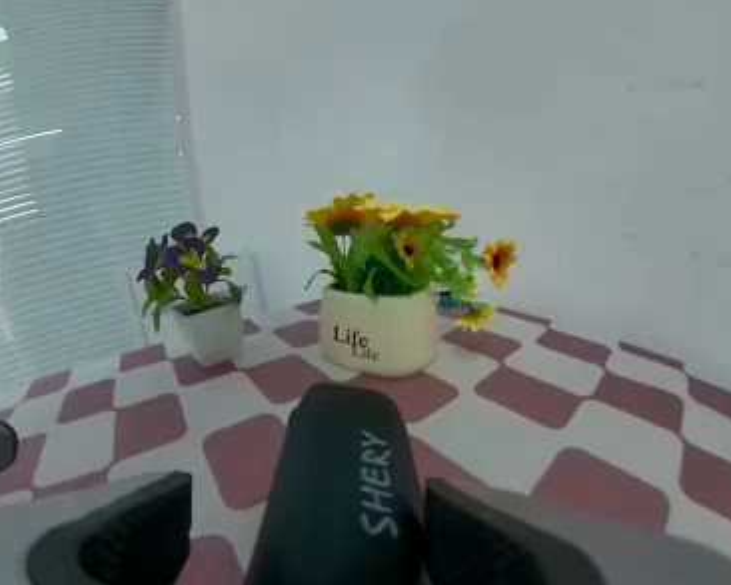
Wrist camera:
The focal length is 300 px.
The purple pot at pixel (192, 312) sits 27.8cm from the camera.
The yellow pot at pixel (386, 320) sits 26.5cm from the camera.
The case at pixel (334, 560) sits 6.7cm from the camera.
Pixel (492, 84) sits 39.8cm from the camera.
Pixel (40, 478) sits 11.7cm from the camera.
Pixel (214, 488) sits 14.5cm from the camera.
